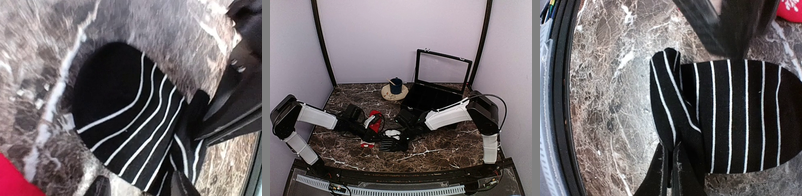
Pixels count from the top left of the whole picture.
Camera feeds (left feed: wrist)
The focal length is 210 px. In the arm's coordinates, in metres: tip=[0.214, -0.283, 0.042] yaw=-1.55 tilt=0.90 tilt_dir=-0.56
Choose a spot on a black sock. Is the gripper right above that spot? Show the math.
Black sock: pixel (130, 116)
Where the gripper would land: (113, 172)
Error right in the image ≈ 0.013 m
Error up in the image ≈ 0.036 m
Image right, in the arm's axes = (cos(yaw), sin(yaw)) = (cos(-1.55), sin(-1.55)) = (0.021, -1.000)
Image up, in the arm's axes = (-sin(yaw), cos(yaw)) = (1.000, 0.021)
Move = error right × image right + error up × image up = 0.013 × (0.021, -1.000) + 0.036 × (1.000, 0.021) = (0.036, -0.012) m
Target = tip + move = (0.214, -0.283) + (0.036, -0.012) = (0.250, -0.295) m
Distance to move = √(0.036² + (-0.012)²) = 0.038 m
Lined up (within 0.02 m)? 0.038 ≥ 0.02, so no
